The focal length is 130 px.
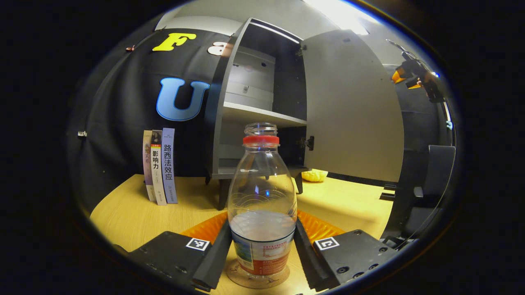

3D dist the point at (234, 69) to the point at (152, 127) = 58.6 cm.
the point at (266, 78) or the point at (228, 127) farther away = The point at (266, 78).
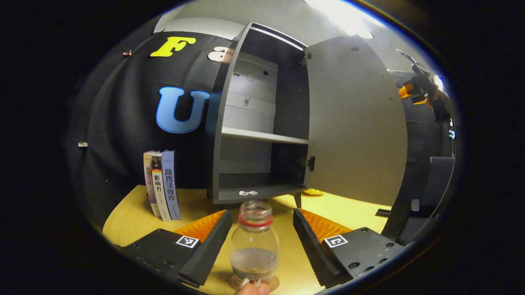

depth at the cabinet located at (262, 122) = 72.4 cm.
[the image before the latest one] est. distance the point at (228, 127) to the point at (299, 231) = 60.9 cm.
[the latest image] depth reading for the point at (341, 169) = 37.1 cm.
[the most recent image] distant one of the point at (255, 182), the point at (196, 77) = The point at (196, 77).
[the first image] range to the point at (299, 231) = 9.3 cm.
